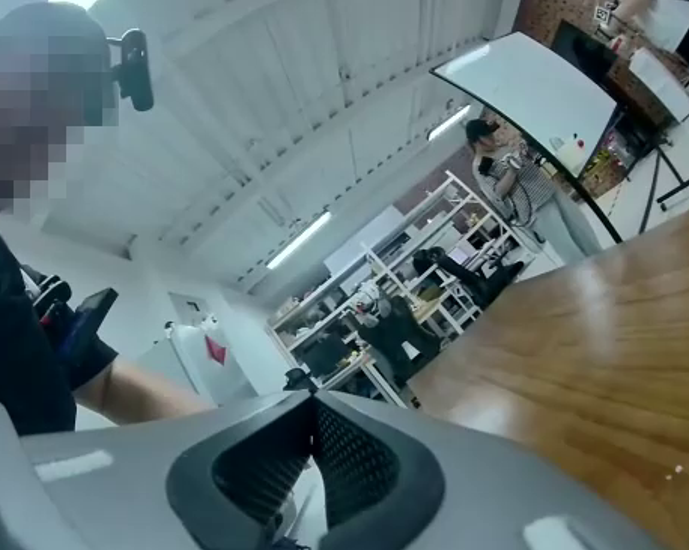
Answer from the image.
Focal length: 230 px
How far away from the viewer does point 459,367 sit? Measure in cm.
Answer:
It's about 61 cm away.
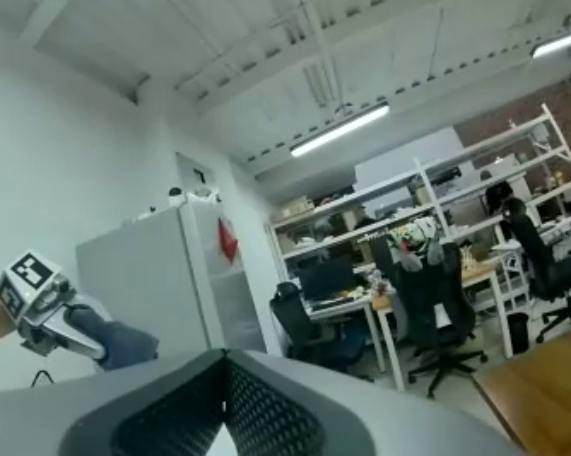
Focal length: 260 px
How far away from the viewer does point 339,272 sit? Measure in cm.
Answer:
It's about 269 cm away.
